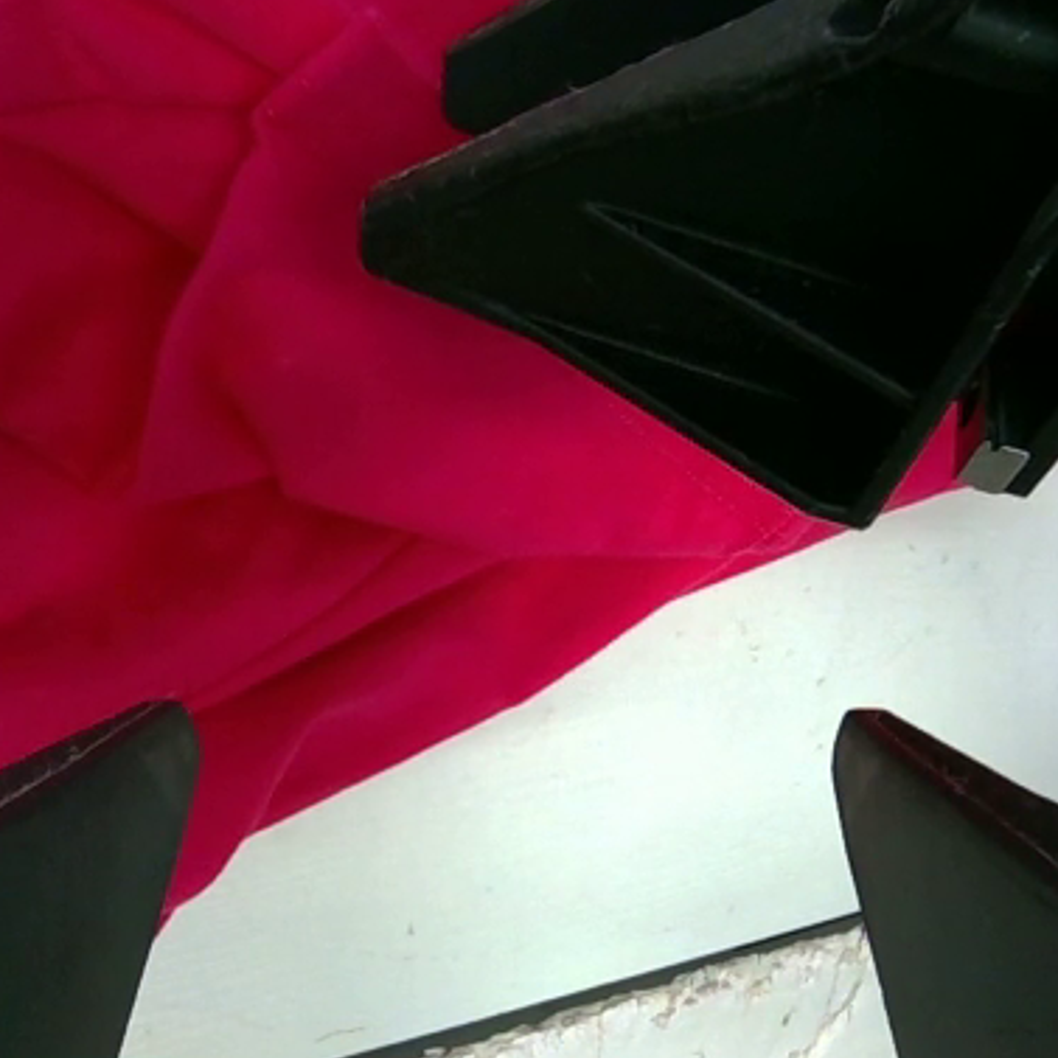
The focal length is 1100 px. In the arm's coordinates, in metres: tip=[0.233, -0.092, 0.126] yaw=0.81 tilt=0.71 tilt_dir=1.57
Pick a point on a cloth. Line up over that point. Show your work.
Cloth: pixel (18, 175)
Going straight down, the gripper lands at: (283, 522)
Gap right in the image ≈ -0.038 m
Gap up in the image ≈ 0.066 m
Image right, in the arm's axes = (cos(yaw), sin(yaw)) = (cos(0.81), sin(0.81)) = (0.689, 0.724)
Image up, in the arm's axes = (-sin(yaw), cos(yaw)) = (-0.724, 0.689)
Move = gap right * image right + gap up * image up = -0.038 * (0.689, 0.724) + 0.066 * (-0.724, 0.689) = (-0.074, 0.018) m
Goal = tip + move = (0.233, -0.092) + (-0.074, 0.018) = (0.159, -0.074) m
Distance to move = sqrt((-0.074)^2 + 0.018^2) = 0.076 m
Lined up before the move (within 0.02 m)? 0.076 >= 0.02, so no
